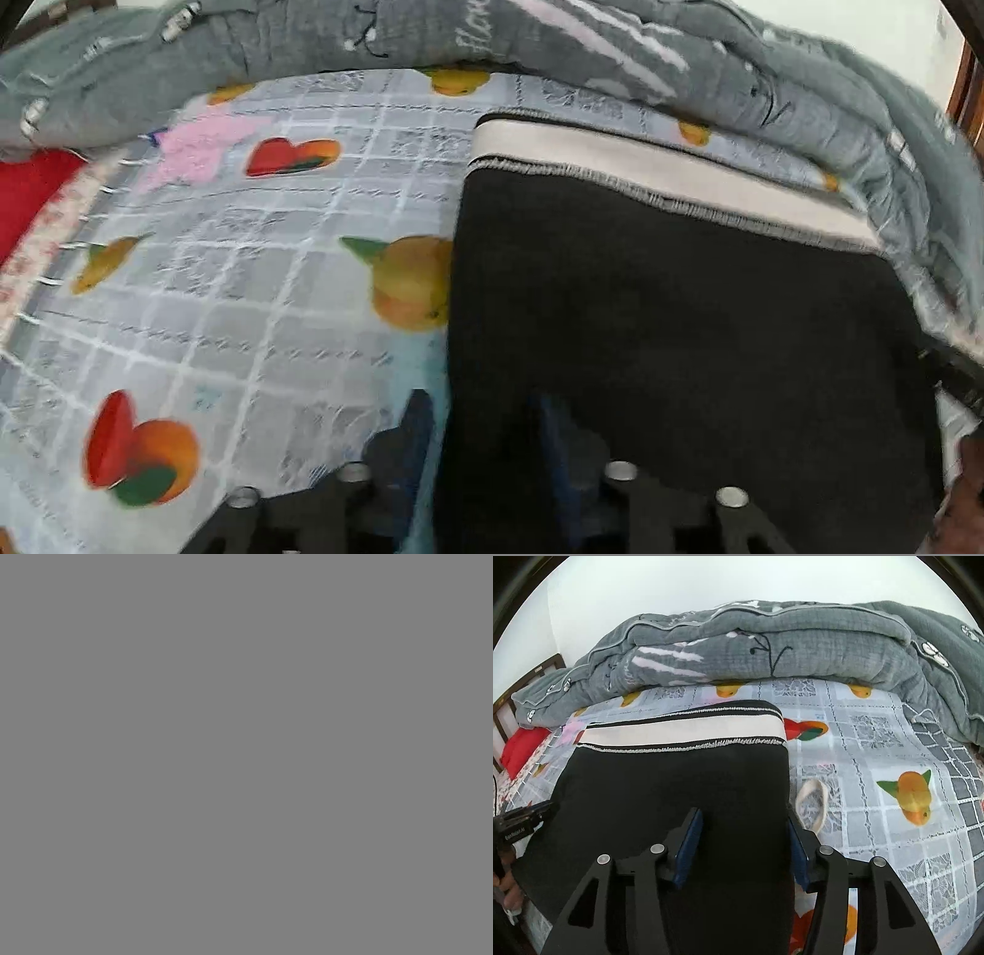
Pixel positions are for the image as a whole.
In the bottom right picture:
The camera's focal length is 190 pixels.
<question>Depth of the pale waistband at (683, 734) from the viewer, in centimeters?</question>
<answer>It's roughly 16.0 centimeters from the lens.</answer>
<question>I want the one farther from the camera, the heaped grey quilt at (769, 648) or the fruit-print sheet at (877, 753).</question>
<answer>The heaped grey quilt, I'd say.</answer>
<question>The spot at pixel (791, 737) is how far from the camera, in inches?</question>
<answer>I'd estimate 9.4 inches.</answer>
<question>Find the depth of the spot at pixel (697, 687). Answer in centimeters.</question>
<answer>I'd estimate 33.7 centimeters.</answer>
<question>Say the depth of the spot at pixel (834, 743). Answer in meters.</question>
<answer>It's 0.221 meters away.</answer>
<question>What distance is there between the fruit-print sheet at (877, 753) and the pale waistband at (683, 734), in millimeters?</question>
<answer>It comes to 227 millimeters.</answer>
